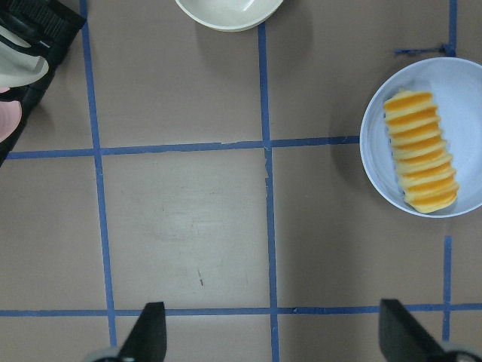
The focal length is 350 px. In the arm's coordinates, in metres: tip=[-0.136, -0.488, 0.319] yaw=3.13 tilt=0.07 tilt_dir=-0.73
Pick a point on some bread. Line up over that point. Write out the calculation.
Bread: at (425, 173)
Where the gripper would land: (266, 207)
Gap right in the image ≈ 0.194 m
Gap up in the image ≈ 0.046 m
Image right, in the arm's axes = (cos(yaw), sin(yaw)) = (cos(3.13), sin(3.13)) = (-1.000, 0.012)
Image up, in the arm's axes = (-sin(yaw), cos(yaw)) = (-0.012, -1.000)
Move = gap right · image right + gap up · image up = 0.194 · (-1.000, 0.012) + 0.046 · (-0.012, -1.000) = (-0.195, -0.044) m
Target = tip + move = (-0.136, -0.488) + (-0.195, -0.044) = (-0.331, -0.532) m
Distance to move = √((-0.195)² + (-0.044)²) = 0.200 m
Lined up before the move (within 0.02 m)? 0.200 ≥ 0.02, so no
